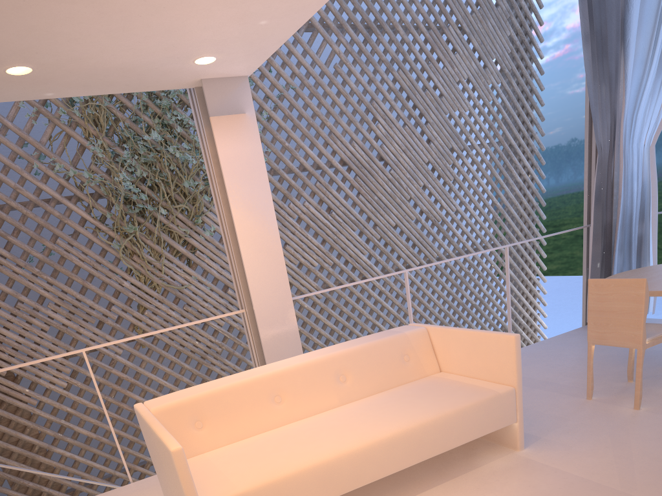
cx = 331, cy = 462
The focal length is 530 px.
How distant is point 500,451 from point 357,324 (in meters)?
2.68

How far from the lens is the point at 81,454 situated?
125 inches

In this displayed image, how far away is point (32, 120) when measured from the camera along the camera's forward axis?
2664 millimetres

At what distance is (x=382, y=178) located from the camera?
151 inches

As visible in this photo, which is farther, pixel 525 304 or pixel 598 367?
pixel 525 304

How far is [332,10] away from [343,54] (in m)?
0.23

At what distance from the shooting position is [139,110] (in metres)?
2.87

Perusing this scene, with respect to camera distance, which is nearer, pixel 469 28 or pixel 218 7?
pixel 218 7

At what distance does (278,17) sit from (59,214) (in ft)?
6.64

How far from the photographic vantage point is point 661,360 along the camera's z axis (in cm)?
210

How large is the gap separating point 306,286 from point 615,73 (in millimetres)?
2030

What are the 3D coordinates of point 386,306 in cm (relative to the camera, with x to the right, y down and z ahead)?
(43, -120, 412)

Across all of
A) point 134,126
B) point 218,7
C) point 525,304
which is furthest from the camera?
point 525,304

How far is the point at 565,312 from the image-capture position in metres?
9.36

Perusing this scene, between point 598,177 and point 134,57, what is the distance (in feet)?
6.72

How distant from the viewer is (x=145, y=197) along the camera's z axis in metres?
2.91

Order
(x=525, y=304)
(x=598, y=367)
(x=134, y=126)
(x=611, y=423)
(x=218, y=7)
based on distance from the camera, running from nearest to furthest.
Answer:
(x=218, y=7)
(x=611, y=423)
(x=598, y=367)
(x=134, y=126)
(x=525, y=304)

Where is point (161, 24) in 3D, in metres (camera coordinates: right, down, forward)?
(-0.37, -0.95, 1.16)

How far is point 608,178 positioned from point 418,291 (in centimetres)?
197

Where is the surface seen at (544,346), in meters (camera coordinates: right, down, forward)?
(1.03, -0.56, 2.57)

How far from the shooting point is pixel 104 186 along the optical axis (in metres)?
2.85

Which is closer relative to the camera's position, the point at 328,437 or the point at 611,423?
the point at 328,437

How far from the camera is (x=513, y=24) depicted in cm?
417
